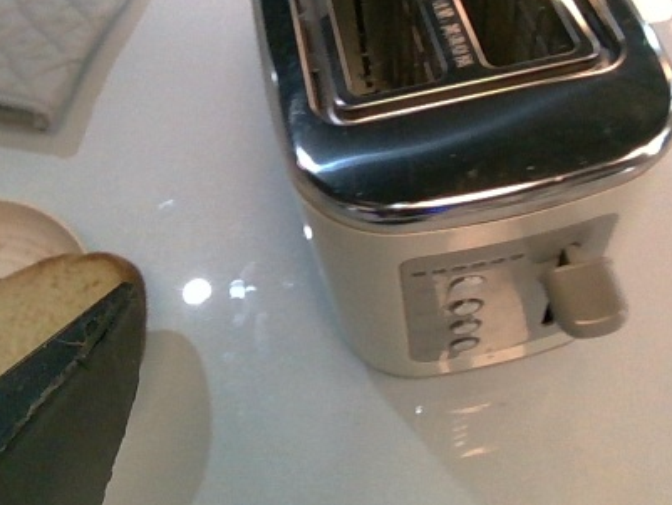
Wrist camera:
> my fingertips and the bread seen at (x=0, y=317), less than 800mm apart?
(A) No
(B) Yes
B
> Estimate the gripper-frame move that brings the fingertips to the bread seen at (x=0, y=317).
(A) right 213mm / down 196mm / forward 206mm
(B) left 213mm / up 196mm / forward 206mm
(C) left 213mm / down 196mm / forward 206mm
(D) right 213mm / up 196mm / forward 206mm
C
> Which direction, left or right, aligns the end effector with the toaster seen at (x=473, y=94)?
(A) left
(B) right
B
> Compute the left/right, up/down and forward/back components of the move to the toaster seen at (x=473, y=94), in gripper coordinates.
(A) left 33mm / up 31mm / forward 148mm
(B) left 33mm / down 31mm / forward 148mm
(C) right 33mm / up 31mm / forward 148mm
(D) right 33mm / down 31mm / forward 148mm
D
